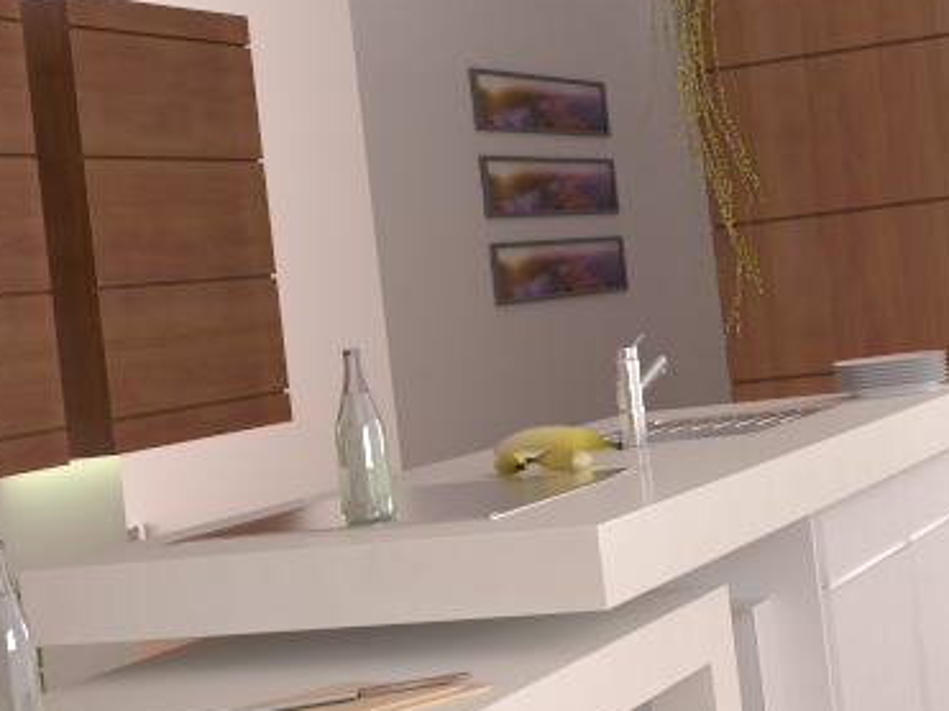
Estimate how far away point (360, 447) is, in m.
3.008
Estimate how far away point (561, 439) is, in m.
3.576
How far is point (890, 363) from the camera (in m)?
4.571
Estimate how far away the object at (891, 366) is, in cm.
458.0
